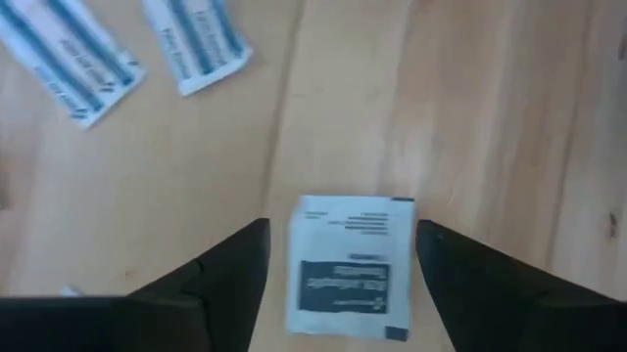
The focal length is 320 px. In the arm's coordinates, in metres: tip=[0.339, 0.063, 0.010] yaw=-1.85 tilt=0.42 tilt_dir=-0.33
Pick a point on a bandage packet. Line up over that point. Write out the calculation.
Bandage packet: pixel (208, 52)
Where the gripper would land: (342, 229)
Offset right in the image: about -0.053 m
Offset up in the image: about 0.070 m
Image right, in the arm's axes = (cos(yaw), sin(yaw)) = (cos(-1.85), sin(-1.85)) = (-0.276, -0.961)
Image up, in the arm's axes = (-sin(yaw), cos(yaw)) = (0.961, -0.276)
Move = offset right * image right + offset up * image up = -0.053 * (-0.276, -0.961) + 0.070 * (0.961, -0.276) = (0.082, 0.032) m
Target = tip + move = (0.339, 0.063) + (0.082, 0.032) = (0.421, 0.095) m
Length of the move = sqrt(0.082^2 + 0.032^2) = 0.088 m
Lined up already (within 0.02 m)? 0.088 >= 0.02, so no
